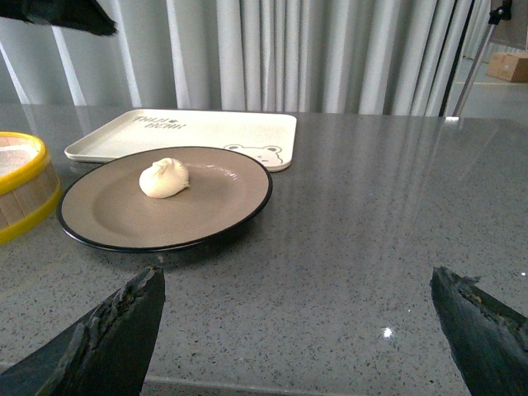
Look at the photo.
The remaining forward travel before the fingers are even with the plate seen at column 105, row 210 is 224 mm.
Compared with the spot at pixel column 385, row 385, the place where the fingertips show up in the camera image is higher.
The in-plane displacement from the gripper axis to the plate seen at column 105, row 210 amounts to 180 mm to the left and 115 mm down.
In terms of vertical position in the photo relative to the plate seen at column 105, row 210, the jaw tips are further down.
